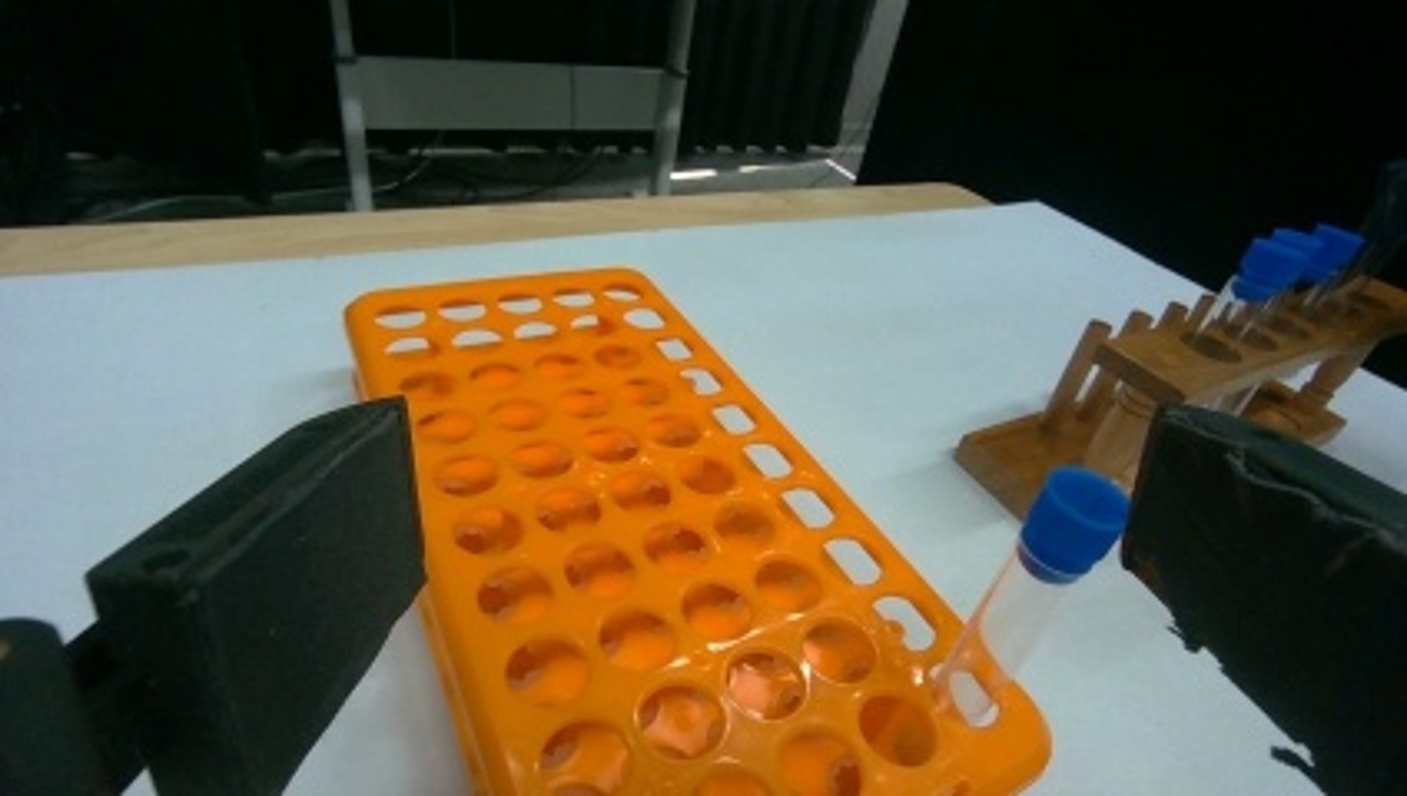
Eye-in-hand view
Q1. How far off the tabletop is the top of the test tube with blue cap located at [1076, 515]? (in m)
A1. It reaches 0.116 m.

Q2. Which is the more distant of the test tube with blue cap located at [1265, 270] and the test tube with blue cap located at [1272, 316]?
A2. The test tube with blue cap located at [1272, 316] lies farther out.

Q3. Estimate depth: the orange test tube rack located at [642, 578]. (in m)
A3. 0.186 m, roughly.

